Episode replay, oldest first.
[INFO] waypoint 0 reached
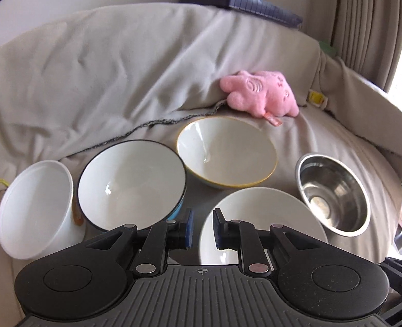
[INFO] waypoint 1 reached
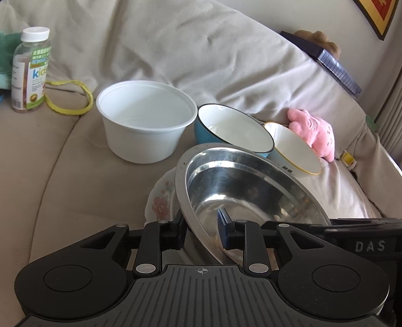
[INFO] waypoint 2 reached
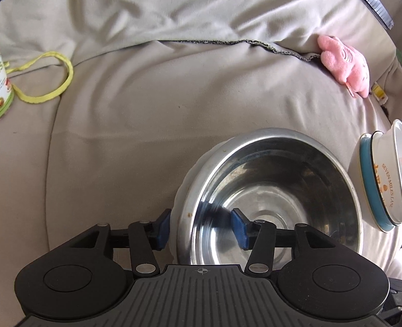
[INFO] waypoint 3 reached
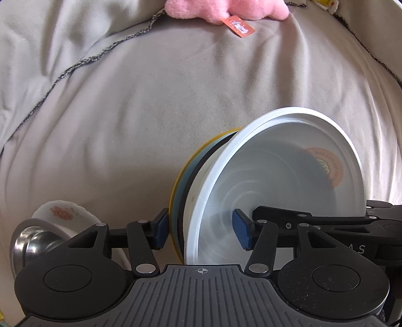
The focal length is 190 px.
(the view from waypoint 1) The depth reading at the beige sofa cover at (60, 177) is 8.3 in.
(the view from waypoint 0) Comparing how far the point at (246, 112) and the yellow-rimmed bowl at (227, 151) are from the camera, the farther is the point at (246, 112).
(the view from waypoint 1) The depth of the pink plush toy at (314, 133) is 20.9 in.
